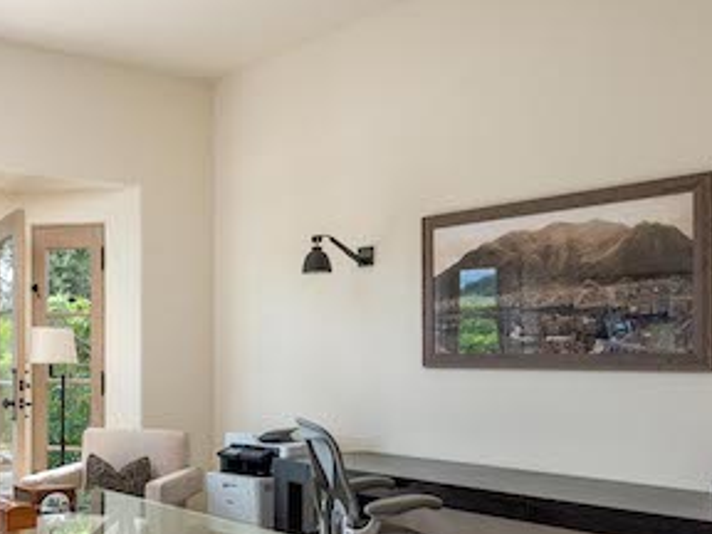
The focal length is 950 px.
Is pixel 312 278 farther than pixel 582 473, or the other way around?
pixel 312 278

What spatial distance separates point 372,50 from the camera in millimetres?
5046

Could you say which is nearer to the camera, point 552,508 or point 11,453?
point 552,508

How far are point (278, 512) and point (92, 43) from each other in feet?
8.95

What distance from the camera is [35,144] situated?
5117mm

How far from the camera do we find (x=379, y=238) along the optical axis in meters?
4.90

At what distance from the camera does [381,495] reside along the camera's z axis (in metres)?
3.92

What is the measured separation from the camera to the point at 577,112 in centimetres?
420

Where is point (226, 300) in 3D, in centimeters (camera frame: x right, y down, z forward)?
(-81, 21, 580)

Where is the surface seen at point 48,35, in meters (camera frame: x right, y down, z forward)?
(-1.65, -1.23, 5.02)

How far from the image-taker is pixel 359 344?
4921mm

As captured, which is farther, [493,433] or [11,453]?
[11,453]

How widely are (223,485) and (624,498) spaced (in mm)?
2021

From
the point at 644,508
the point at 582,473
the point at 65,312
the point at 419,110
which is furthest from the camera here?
the point at 65,312

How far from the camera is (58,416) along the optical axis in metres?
5.79

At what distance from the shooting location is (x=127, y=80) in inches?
221

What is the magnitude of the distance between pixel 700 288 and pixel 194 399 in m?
3.04

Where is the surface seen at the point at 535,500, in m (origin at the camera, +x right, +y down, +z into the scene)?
(0.62, 0.85, 3.50)

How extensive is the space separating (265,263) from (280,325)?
0.39 meters

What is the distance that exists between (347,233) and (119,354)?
1.65 m

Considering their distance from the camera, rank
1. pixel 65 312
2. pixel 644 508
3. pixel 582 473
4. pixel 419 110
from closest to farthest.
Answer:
pixel 644 508
pixel 582 473
pixel 419 110
pixel 65 312

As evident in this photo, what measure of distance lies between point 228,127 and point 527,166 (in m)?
2.21

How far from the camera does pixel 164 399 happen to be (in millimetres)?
5558
